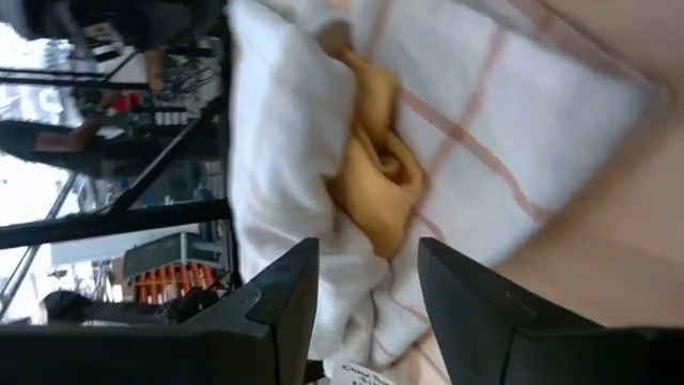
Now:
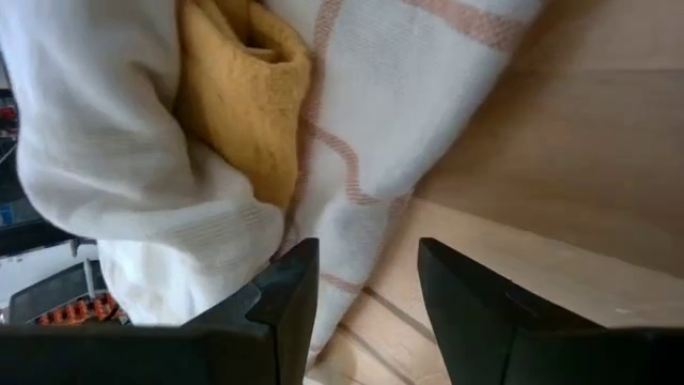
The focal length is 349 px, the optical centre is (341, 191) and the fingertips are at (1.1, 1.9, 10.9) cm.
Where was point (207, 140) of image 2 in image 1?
[346, 209]
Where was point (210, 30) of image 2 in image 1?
[364, 157]
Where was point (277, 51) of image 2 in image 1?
[400, 164]
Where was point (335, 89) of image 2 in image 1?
[437, 198]
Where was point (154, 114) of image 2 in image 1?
[322, 199]
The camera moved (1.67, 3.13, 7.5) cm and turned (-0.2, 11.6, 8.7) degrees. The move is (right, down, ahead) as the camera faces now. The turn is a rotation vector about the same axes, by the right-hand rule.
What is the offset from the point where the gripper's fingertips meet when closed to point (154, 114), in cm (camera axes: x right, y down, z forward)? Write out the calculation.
Match in image 1: (322, 199)
Lens distortion: small
Without the rotation = (322, 199) rotated by (0.2, -11.6, -8.7) degrees = (251, 206)
Parallax in x = 251 - 154 = 97 px
Pixels from centre = 251 - 341 = -90 px
Depth = (focal length * move right - pixels from centre * move ahead) / parallax = (349 * 1.67 - (-90) * 7.5) / 97 = (582.83 - (-675)) / 97 = 1257.83 / 97 = 13.0 cm
Right of the camera = (x - centre x) * depth / focal length = (154 - 341) * 13.0 / 349 = -7.0 cm
Down from the camera = (y - centre y) * depth / focal length = (114 - 191) * 13.0 / 349 = -2.9 cm
Offset = (right, down, depth) - fingertips = (-7.0, -2.9, 13.0) - (1.1, 1.9, 10.9) = (-8.1, -4.8, 2.1) cm
Between the fingers? no
